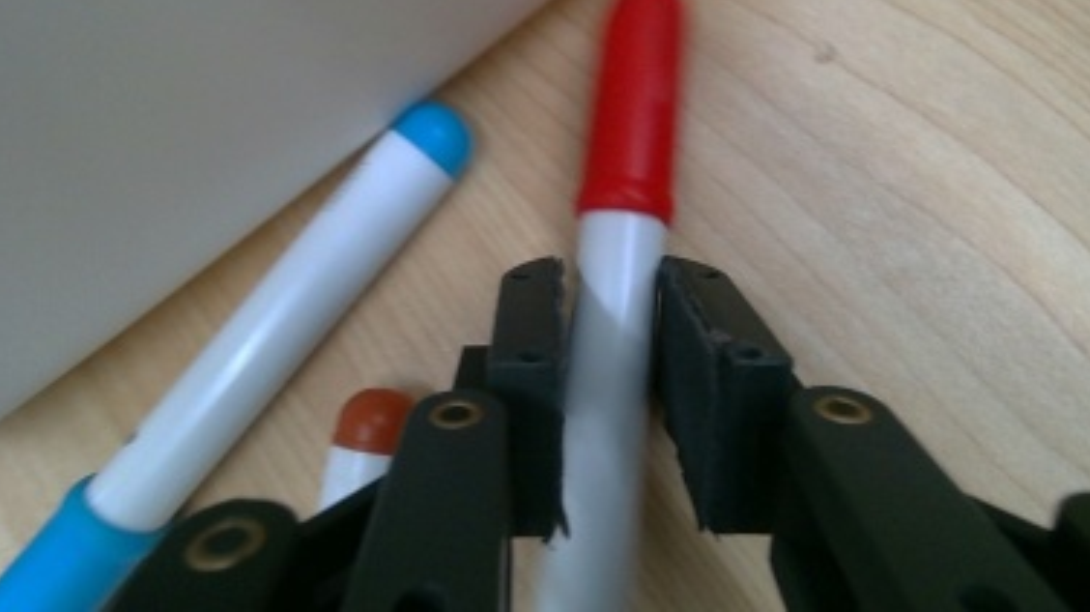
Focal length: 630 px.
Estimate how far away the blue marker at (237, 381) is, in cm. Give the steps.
Physical size ≈ 1.4 cm
Endpoints: (203, 351), (264, 404)
Size in pixels = √((264 - 203)² + (404 - 351)²) = 81 px
Distance from the camera = focal length × physical size / size in pixels = 630 × 1.4 / 81 = 10.9 cm
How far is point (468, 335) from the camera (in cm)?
11.6
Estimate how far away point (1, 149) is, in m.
0.069
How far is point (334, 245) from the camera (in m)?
0.109
